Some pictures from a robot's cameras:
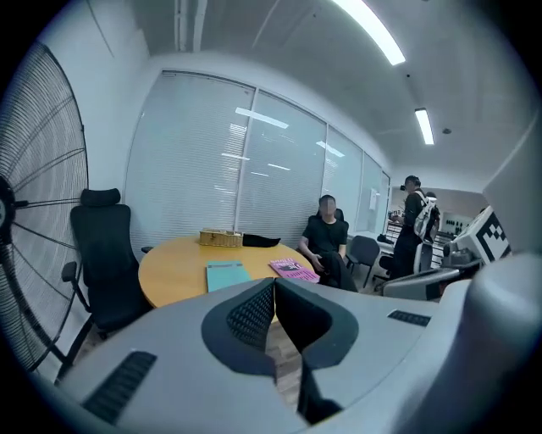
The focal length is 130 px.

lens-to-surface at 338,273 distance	86.2 cm
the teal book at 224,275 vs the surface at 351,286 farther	The surface at 351,286
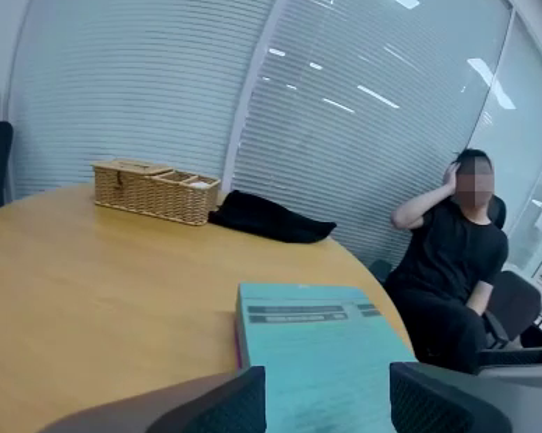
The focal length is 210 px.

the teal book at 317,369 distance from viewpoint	13.6 cm
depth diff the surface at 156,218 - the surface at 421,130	-30.8 cm
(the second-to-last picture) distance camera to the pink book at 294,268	61.8 cm
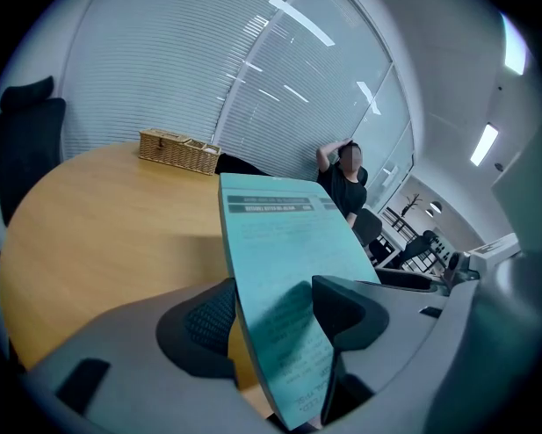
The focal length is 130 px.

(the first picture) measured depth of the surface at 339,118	162.4 cm
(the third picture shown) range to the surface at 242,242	10.0 cm
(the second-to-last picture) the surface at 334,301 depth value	22.1 cm
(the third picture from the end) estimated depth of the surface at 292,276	54.4 cm
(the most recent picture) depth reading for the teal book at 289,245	11.3 cm
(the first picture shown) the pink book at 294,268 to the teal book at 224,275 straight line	33.8 cm
